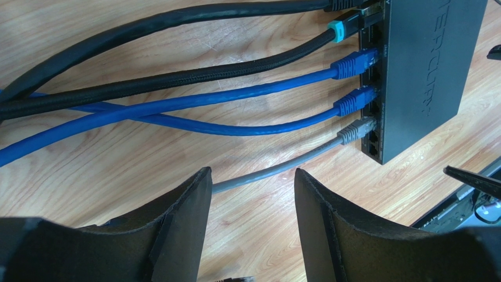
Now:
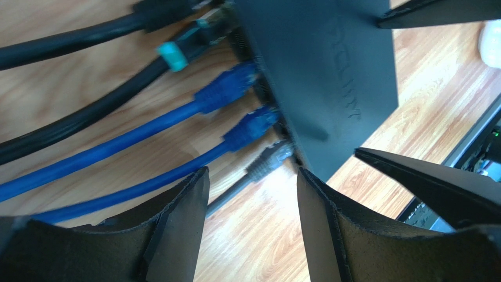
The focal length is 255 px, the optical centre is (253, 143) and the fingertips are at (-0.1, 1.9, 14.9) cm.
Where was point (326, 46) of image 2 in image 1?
[428, 49]
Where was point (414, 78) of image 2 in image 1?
[469, 96]
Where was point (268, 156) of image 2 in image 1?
[358, 126]
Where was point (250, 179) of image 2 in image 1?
[341, 141]
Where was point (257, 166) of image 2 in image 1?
[348, 131]
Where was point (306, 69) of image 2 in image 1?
[411, 63]
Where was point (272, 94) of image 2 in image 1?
[383, 77]
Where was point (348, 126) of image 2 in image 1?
[418, 119]
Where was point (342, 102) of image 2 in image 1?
[421, 97]
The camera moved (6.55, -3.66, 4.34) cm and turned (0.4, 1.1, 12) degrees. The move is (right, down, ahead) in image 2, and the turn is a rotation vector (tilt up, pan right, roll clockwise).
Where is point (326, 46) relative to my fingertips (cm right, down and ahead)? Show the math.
Same point in image 1: (428, 49)
Lens distortion: small
Corrected for the turn = (428, 49) rotated by (-0.4, -1.1, -12) degrees = (398, 19)
Shift in x = 398 - 326 = 72 px
Pixels from centre = 398 - 253 = 145 px
Depth = (focal length * move right - pixels from centre * move ahead) / shift = (255 * 6.55 - 145 * 4.34) / 72 = (1670.25 - 629.3) / 72 = 1040.95 / 72 = 14.5 cm
Right of the camera = (x - centre x) * depth / focal length = (326 - 253) * 14.5 / 255 = 4.2 cm
Down from the camera = (y - centre y) * depth / focal length = (46 - 143) * 14.5 / 255 = -5.5 cm
From the fingertips = (right, down, depth) - fingertips = (4.2, -5.5, 14.5) - (-0.1, 1.9, 14.9) = (4.3, -7.4, -0.4) cm
Between the fingers? no
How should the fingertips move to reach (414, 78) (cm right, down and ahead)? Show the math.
Same point in image 1: (469, 96)
Lens distortion: small
Corrected for the turn = (469, 96) rotated by (-0.4, -1.1, -12) degrees = (446, 56)
Shift in x = 446 - 414 = 32 px
Pixels from centre = 446 - 253 = 193 px
Depth = (focal length * move right - pixels from centre * move ahead) / shift = (255 * 6.55 - 193 * 4.34) / 32 = (1670.25 - 837.62) / 32 = 832.63 / 32 = 26.0 cm
Right of the camera: about 16.6 cm
Down from the camera: about -6.7 cm
From the fingertips = (right, down, depth) - fingertips = (16.6, -6.7, 26.0) - (-0.1, 1.9, 14.9) = (16.7, -8.6, 11.1) cm
Between the fingers? no
